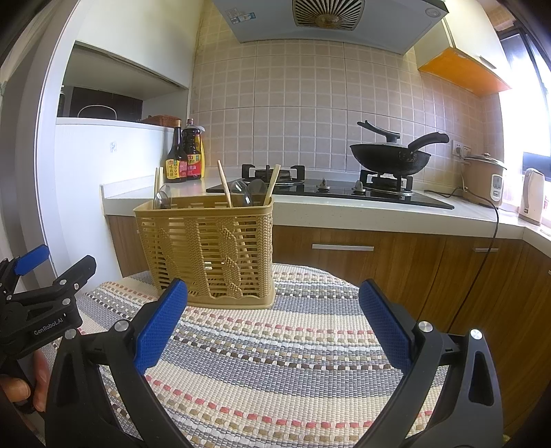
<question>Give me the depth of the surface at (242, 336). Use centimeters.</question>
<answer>22.7</answer>
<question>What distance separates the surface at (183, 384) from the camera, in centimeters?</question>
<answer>15.3</answer>
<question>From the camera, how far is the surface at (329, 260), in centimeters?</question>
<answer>46.8</answer>
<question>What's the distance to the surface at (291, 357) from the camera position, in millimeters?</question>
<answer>197</answer>
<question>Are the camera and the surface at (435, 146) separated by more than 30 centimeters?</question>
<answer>yes</answer>
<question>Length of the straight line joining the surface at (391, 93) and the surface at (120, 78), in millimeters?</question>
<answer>1275</answer>
